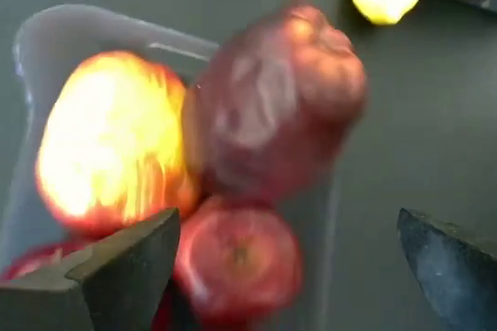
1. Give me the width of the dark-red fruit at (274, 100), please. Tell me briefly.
About 8 centimeters across.
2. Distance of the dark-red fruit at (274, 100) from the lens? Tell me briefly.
Close to 9 centimeters.
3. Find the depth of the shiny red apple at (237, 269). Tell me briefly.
Roughly 12 centimeters.
